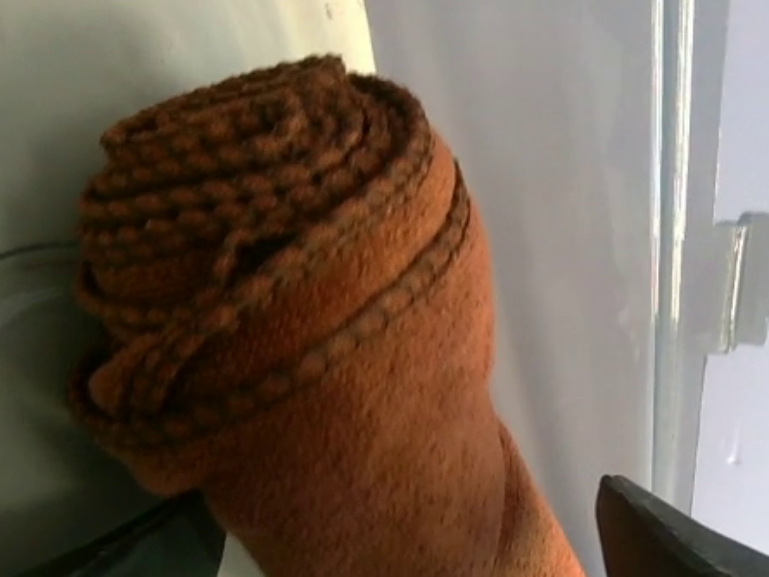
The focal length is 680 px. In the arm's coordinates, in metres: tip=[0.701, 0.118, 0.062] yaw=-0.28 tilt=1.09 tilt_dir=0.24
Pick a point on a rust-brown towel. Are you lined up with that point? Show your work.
Rust-brown towel: at (287, 285)
Spot straight below the gripper: (412, 488)
Gap right in the image ≈ -0.044 m
Gap up in the image ≈ 0.056 m
Image right, in the arm's axes = (cos(yaw), sin(yaw)) = (cos(-0.28), sin(-0.28)) = (0.961, -0.276)
Image up, in the arm's axes = (-sin(yaw), cos(yaw)) = (0.276, 0.961)
Move = gap right × image right + gap up × image up = -0.044 × (0.961, -0.276) + 0.056 × (0.276, 0.961) = (-0.027, 0.066) m
New position = tip + move = (0.701, 0.118) + (-0.027, 0.066) = (0.674, 0.184) m
Distance to move = √((-0.027)² + 0.066²) = 0.071 m
Lined up (within 0.02 m)? 0.071 ≥ 0.02, so no
